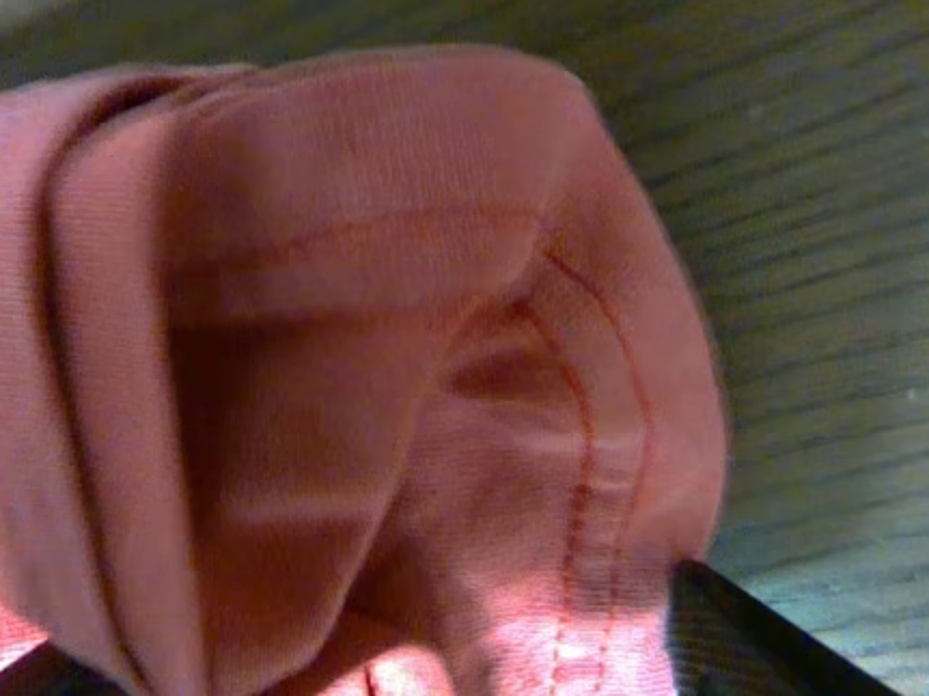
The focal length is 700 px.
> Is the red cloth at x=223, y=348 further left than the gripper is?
Yes
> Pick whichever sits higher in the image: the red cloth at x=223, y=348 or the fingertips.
The red cloth at x=223, y=348
